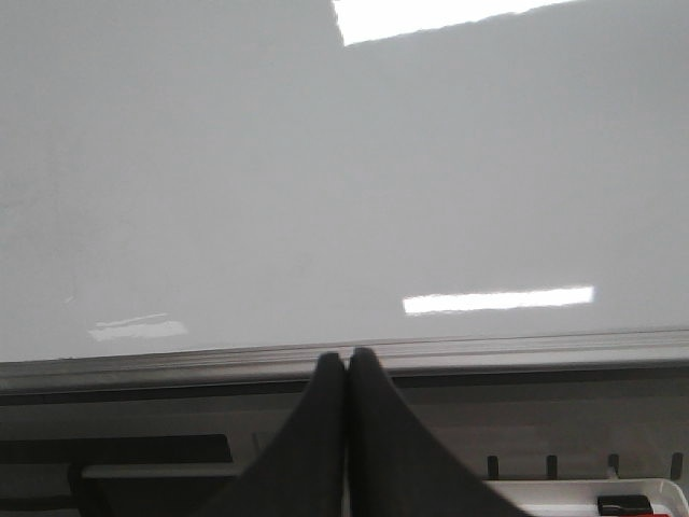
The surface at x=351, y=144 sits 34 cm from the camera.
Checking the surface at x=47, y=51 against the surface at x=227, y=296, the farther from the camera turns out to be the surface at x=47, y=51.
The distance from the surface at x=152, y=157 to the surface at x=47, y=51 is 13 cm.
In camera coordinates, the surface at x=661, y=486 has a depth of 36 cm.
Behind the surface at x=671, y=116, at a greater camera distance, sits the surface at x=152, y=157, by 6 cm.
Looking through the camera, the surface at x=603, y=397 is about 32 cm away.
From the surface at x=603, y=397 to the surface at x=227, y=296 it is 24 cm.
